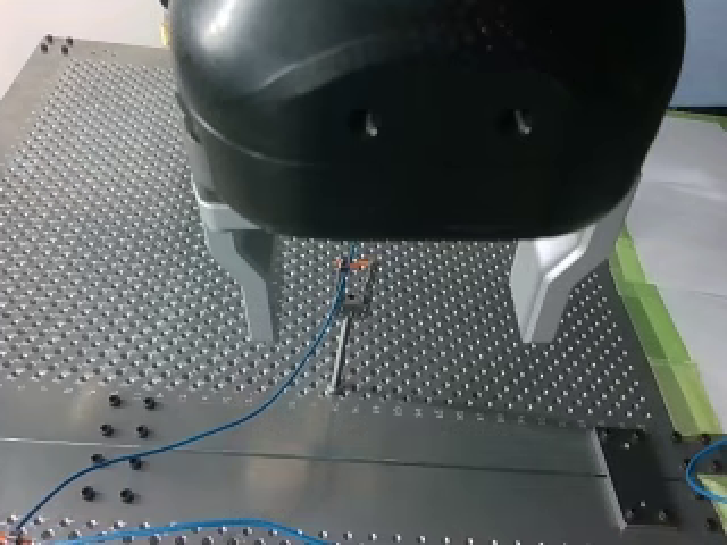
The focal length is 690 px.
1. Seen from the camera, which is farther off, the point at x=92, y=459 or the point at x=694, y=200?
The farther one is the point at x=694, y=200.
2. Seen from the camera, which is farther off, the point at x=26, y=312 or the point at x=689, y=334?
The farther one is the point at x=689, y=334.
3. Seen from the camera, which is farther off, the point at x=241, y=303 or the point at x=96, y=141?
The farther one is the point at x=96, y=141.
